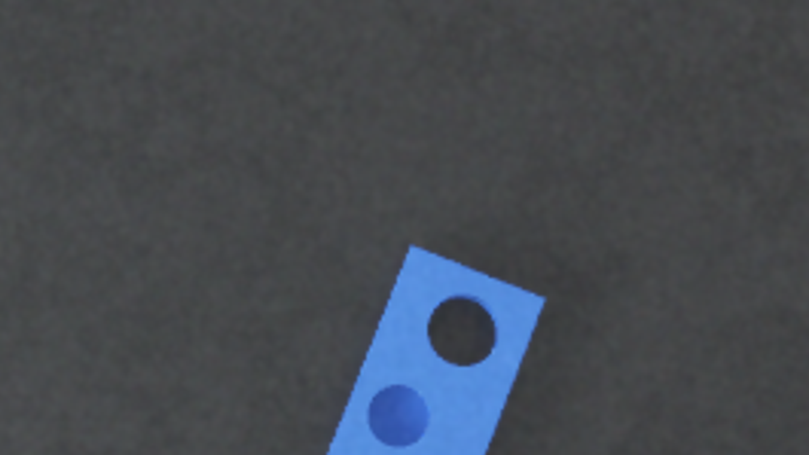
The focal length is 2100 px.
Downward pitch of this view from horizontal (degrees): 83
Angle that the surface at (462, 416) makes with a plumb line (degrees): 90
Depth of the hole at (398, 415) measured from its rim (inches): 0.4
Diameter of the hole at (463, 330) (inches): 1.2
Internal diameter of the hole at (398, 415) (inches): 1.0
